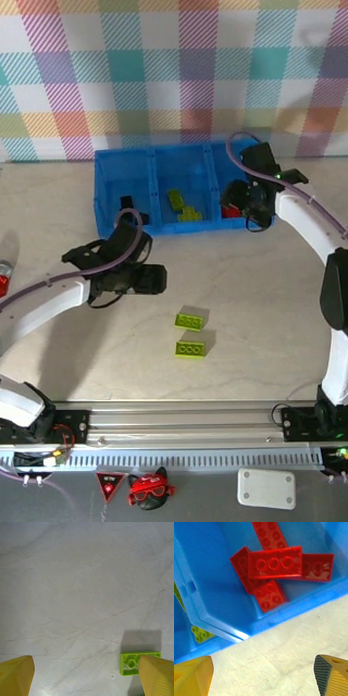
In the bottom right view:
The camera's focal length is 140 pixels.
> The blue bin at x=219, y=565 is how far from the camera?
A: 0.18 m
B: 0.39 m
A
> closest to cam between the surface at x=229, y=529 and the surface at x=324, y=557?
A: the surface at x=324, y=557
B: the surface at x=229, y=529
A
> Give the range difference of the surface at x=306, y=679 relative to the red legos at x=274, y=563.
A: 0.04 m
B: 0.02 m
A
